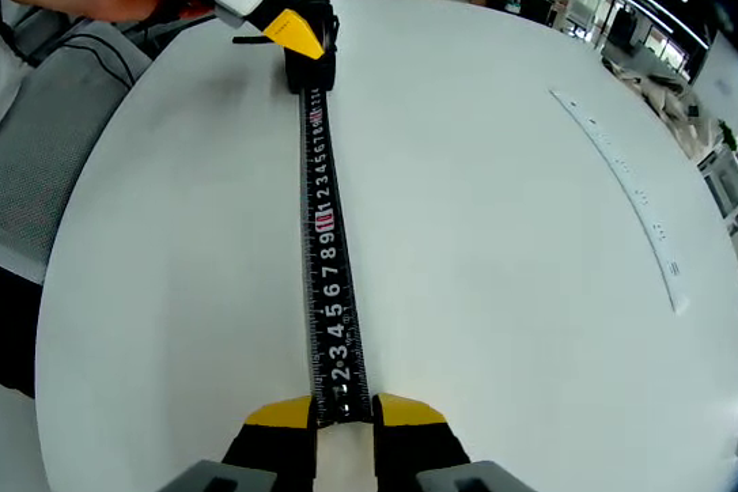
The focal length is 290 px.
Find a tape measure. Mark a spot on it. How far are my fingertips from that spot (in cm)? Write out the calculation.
Where the fingertips would meet: at (356, 392), depth ≈ 12.5 cm
Tape measure: at (340, 393), depth ≈ 11.1 cm
Ahead = object depth - fingertip depth = 11.1 - 12.5 = -1.4 cm
Right of the fingertips ≈ -0.7 cm
Down from the fingertips ≈ -0.7 cm
Total distance = sqrt(ahead^2 + right^2 + down^2) = sqrt((-1.4)^2 + (-0.7)^2 + (-0.7)^2) = 1.7 cm
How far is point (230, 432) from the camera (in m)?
0.12
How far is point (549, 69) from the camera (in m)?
0.28
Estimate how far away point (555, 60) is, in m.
0.31
